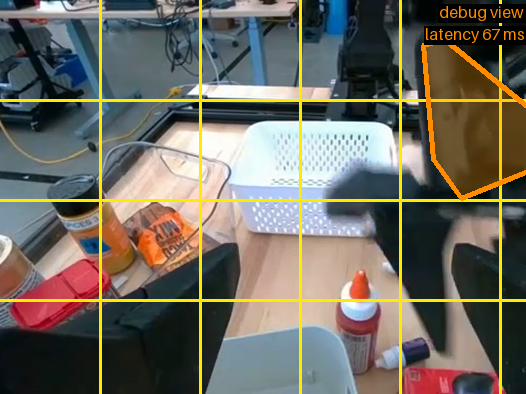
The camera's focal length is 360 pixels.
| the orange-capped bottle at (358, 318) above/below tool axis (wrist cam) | Down 116 mm |
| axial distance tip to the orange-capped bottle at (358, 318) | 119 mm |
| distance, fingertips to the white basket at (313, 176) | 434 mm |
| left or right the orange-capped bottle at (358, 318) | Right |
